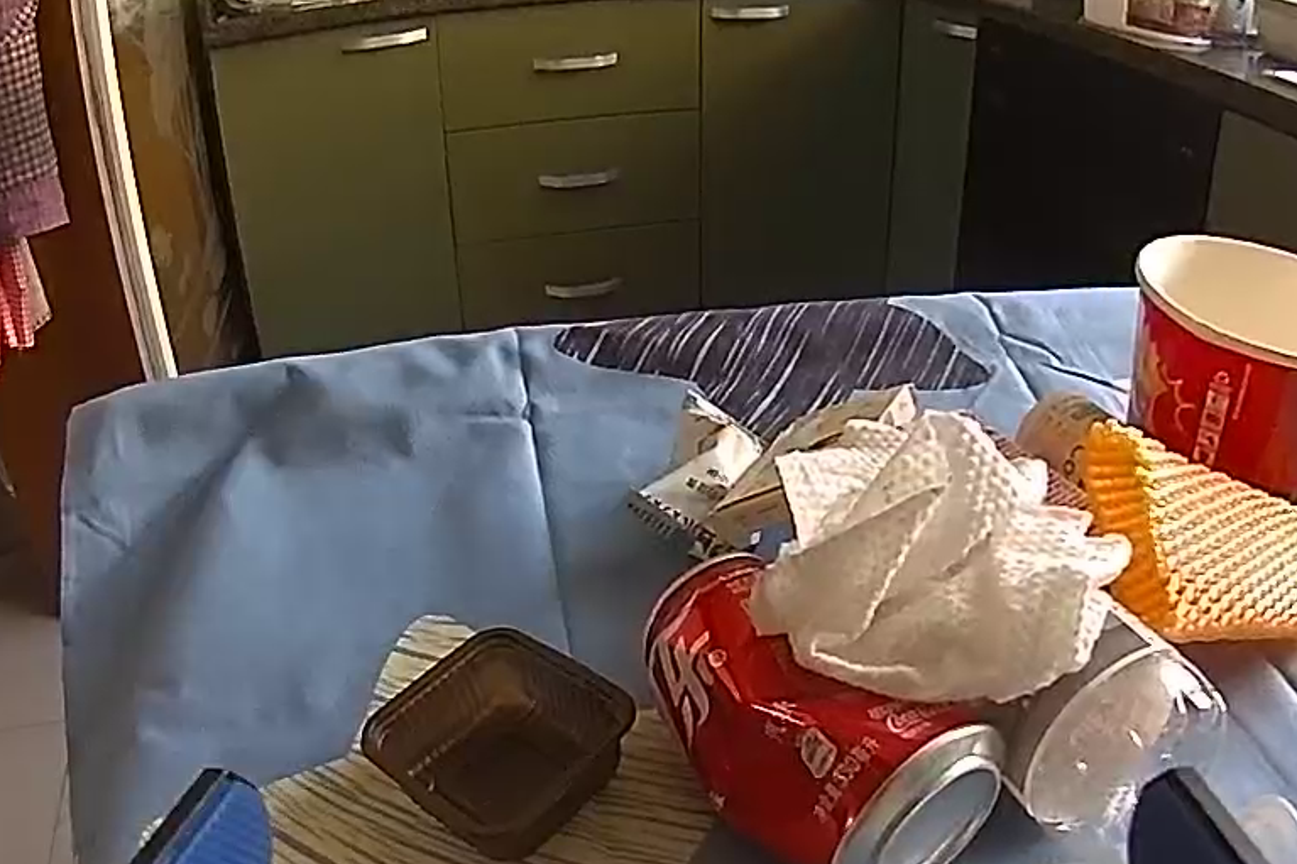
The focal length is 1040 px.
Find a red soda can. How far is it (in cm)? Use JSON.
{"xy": [853, 785], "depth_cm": 26.0}
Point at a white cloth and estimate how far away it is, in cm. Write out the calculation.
Pixel: (927, 570)
Endpoints: (908, 697), (973, 420)
Size in pixels = √((973 − 908)² + (697 − 420)²) = 285 px
True size ≈ 8.1 cm
Distance from the camera = focal length × true size ÷ size in pixels = 1040 × 8.1 ÷ 285 = 29.6 cm
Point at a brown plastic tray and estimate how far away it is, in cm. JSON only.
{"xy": [504, 731], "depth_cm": 34.8}
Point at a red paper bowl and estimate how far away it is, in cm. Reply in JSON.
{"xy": [1265, 357], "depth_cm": 36.2}
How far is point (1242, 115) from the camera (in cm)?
105.9
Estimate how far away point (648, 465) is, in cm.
48.6
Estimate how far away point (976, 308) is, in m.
0.579
